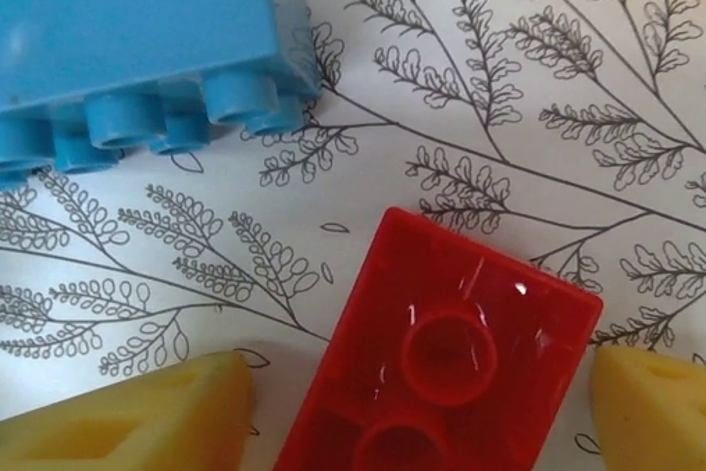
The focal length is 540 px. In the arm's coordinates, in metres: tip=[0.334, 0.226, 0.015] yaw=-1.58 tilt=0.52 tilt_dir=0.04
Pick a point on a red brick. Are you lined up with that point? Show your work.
Red brick: at (431, 371)
Spot straight below the gripper: (420, 375)
Gap right in the picture: about 0.002 m
Gap up in the picture: about 0.004 m
Picture right, in the arm's axes = (cos(yaw), sin(yaw)) = (cos(-1.58), sin(-1.58)) = (-0.009, -1.000)
Picture up, in the arm's axes = (-sin(yaw), cos(yaw)) = (1.000, -0.009)
Move = gap right * picture right + gap up * picture up = 0.002 * (-0.009, -1.000) + 0.004 * (1.000, -0.009) = (0.004, -0.002) m
New position = tip + move = (0.334, 0.226) + (0.004, -0.002) = (0.338, 0.224) m
Length of the move = sqrt(0.004^2 + (-0.002)^2) = 0.004 m
Lined up (within 0.02 m)? 0.004 < 0.02, so yes
